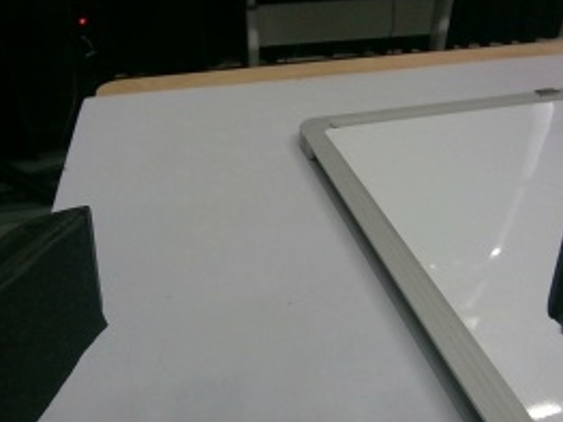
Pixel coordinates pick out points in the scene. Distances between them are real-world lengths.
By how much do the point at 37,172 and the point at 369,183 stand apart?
1558mm

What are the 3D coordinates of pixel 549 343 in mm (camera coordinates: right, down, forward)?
(110, 55, 191)

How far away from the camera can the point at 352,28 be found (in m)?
1.85

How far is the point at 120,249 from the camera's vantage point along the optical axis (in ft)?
0.82

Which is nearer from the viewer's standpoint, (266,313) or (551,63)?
(266,313)

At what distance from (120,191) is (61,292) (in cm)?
23.7

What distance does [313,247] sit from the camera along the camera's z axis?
249 mm

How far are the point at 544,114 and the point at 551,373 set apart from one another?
24.3 cm

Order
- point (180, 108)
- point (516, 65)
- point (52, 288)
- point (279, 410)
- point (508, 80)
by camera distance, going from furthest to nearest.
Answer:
point (516, 65) > point (508, 80) > point (180, 108) > point (279, 410) > point (52, 288)

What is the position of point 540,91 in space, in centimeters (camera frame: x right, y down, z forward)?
(21.8, -10.1, 38.9)

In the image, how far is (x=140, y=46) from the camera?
1.84 meters

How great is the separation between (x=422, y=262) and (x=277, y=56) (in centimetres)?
174.8

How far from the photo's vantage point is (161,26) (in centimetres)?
179.4

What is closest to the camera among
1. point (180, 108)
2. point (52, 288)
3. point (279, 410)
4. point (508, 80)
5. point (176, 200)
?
point (52, 288)

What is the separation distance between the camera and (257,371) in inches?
7.37

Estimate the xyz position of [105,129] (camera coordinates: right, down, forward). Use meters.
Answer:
(-0.140, -0.065, 0.370)

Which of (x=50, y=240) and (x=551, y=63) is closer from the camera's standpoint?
(x=50, y=240)

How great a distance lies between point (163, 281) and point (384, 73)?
326 millimetres

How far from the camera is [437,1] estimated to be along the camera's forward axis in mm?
1824

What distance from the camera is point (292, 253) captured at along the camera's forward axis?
24.6 cm

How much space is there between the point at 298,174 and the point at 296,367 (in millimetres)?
148

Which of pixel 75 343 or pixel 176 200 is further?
pixel 176 200

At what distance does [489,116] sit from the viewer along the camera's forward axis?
354mm
